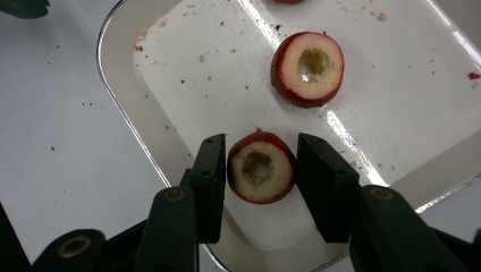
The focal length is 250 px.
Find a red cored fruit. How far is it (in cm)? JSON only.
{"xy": [307, 60], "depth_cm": 10.1}
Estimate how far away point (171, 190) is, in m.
0.069
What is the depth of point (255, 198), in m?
0.100
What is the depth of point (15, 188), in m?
0.151
